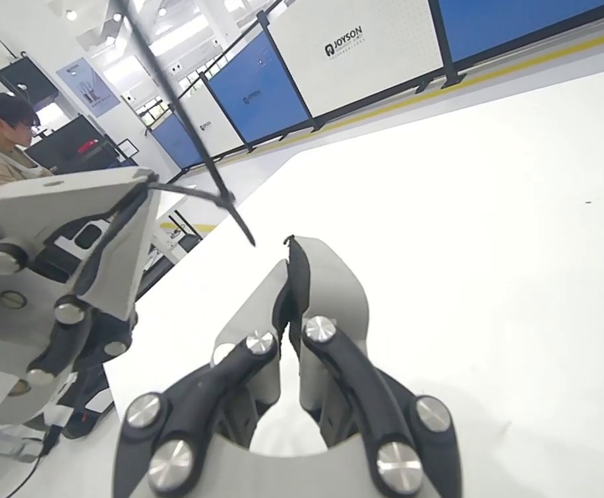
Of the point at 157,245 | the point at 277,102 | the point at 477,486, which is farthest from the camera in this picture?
the point at 277,102

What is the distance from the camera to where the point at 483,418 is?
16.0cm

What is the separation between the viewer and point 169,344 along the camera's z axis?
0.38 m

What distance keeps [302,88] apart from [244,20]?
3.22 m

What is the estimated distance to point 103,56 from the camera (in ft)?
16.31

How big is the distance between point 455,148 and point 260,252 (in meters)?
0.28

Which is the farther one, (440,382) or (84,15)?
(84,15)

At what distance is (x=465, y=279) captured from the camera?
231 millimetres

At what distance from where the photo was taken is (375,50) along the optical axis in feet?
8.01

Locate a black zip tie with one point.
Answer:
(178, 109)

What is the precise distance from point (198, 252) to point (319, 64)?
9.225 feet

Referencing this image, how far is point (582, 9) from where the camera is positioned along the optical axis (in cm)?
171.5

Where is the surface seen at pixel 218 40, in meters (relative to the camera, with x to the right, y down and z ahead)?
(-1.358, -3.405, 5.019)

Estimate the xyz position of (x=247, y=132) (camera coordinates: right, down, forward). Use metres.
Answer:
(-0.722, -1.573, 4.118)

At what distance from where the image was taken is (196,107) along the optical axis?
14.345ft

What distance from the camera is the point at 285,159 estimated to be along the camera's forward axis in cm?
304.0

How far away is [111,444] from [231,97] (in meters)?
3.75

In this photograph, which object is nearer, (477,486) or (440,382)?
(477,486)
